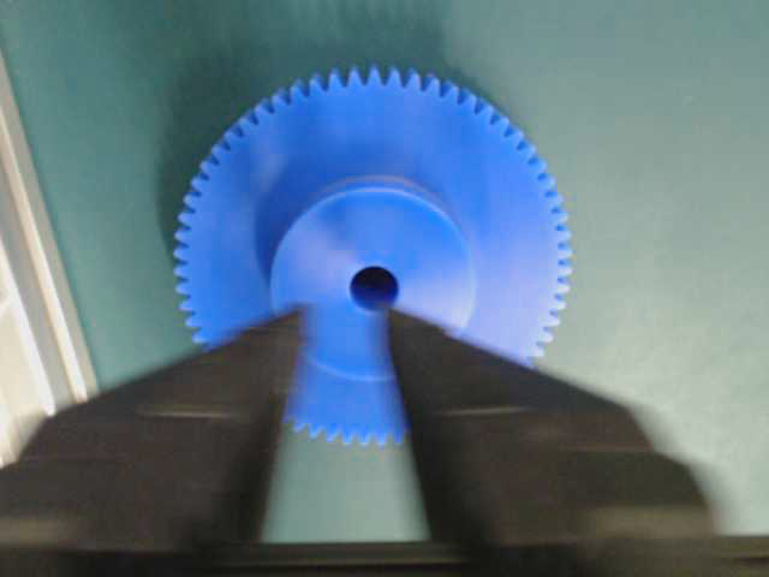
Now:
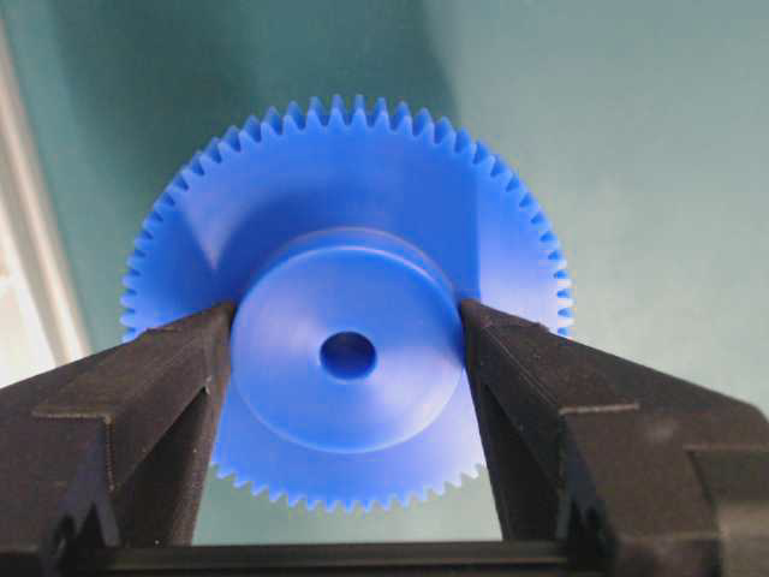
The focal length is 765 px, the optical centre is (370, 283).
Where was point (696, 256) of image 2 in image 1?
[749, 264]
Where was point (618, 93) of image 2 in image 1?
[658, 86]
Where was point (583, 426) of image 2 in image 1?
on the gripper
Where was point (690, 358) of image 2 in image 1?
[746, 377]
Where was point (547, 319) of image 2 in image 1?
moved
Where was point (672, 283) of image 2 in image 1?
[724, 294]
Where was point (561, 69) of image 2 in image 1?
[595, 61]
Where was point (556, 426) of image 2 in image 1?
on the gripper
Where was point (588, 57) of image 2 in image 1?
[624, 47]
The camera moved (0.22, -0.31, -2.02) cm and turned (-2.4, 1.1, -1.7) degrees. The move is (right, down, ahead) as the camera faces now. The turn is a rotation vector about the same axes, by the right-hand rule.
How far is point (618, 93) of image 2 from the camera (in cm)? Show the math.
Match in image 1: (658, 86)
Lens distortion: small
With the camera's turn undone = (658, 86) rotated by (2.4, -1.1, 1.7) degrees = (651, 61)
Disparity in x = 651 - 618 = 33 px
Pixels from centre = 651 - 370 = 281 px
Depth = (focal length * move right - pixels from centre * move ahead) / disparity = (765 * 0.22 - 281 * (-2.02)) / 33 = (168.3 - (-567.62)) / 33 = 735.92 / 33 = 22.3 cm
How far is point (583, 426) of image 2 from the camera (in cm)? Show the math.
Match in image 1: it moves with the camera, so can't triangulate
Estimated depth: about 9.5 cm
